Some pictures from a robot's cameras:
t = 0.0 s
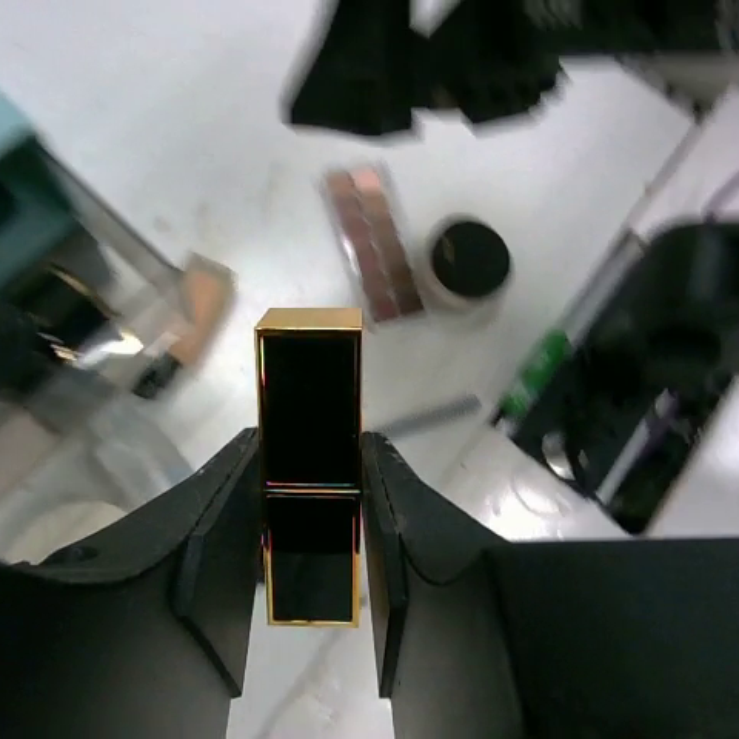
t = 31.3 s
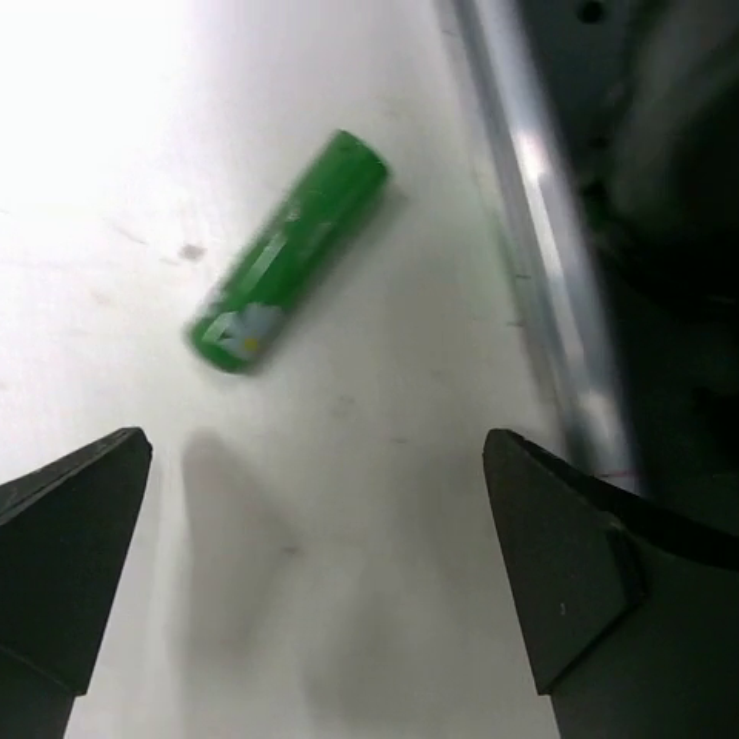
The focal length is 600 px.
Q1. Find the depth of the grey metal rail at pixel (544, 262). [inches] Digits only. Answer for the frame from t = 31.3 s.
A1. 6.0

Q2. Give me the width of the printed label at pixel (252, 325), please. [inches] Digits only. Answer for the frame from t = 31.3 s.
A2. 0.5

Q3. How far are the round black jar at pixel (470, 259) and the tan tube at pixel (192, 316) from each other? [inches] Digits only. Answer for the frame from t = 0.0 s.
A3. 8.0

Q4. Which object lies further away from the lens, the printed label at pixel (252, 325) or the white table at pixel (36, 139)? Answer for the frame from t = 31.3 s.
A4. white table

